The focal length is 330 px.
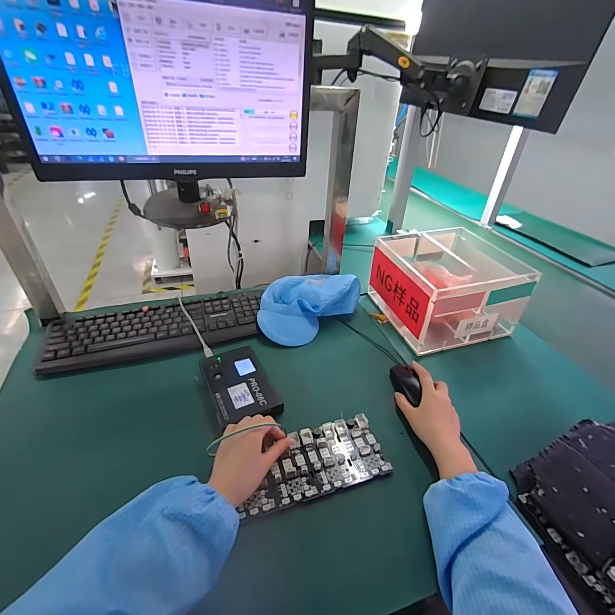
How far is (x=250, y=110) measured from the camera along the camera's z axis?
53.9 cm

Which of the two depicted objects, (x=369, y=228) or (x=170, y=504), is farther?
(x=369, y=228)

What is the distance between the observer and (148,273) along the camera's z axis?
2.192 metres

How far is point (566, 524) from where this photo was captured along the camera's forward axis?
0.417 meters

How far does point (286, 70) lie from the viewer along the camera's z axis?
0.523 meters

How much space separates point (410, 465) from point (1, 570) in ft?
1.834

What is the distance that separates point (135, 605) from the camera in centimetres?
29.0

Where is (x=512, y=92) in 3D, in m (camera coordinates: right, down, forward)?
(0.432, -0.452, 0.686)

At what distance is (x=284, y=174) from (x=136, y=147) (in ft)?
0.821

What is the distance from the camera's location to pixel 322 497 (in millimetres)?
431

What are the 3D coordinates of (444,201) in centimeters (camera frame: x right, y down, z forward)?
(62.6, -48.2, 148.4)

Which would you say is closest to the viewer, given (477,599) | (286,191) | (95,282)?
(477,599)

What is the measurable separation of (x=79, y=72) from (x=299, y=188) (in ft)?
2.208

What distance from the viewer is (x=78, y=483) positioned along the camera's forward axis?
54.3cm

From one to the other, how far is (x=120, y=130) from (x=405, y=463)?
0.659 metres

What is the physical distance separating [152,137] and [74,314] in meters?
0.411

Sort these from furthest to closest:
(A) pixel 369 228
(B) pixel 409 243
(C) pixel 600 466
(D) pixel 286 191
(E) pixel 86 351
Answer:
(A) pixel 369 228
(D) pixel 286 191
(B) pixel 409 243
(E) pixel 86 351
(C) pixel 600 466

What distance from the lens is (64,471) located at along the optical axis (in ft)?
1.757

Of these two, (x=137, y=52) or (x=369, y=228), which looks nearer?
(x=137, y=52)

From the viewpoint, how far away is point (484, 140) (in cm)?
127.9

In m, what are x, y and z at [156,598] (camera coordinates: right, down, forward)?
(-0.140, 0.269, 0.301)

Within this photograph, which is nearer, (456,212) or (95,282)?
(456,212)

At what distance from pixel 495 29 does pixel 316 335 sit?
820 millimetres
